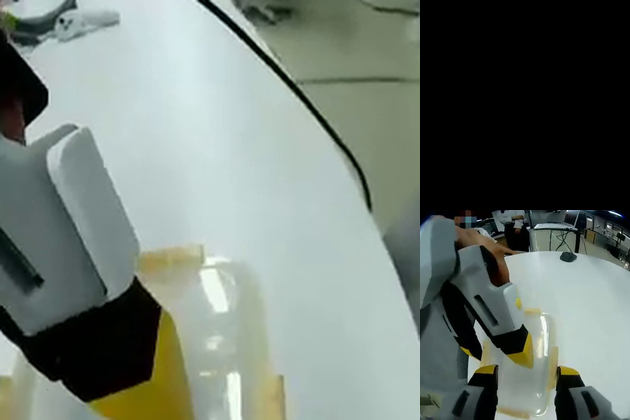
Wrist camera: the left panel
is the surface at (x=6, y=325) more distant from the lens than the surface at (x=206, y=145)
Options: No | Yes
No
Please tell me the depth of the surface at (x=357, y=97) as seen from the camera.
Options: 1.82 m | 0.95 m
1.82 m
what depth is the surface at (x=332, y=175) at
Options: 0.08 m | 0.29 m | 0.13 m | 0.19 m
0.29 m
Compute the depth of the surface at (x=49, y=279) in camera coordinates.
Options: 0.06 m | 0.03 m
0.06 m
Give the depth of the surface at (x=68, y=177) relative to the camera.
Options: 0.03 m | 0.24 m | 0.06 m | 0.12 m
0.06 m
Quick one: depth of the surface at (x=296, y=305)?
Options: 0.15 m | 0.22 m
0.22 m
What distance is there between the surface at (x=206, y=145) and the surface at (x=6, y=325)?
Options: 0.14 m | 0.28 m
0.28 m
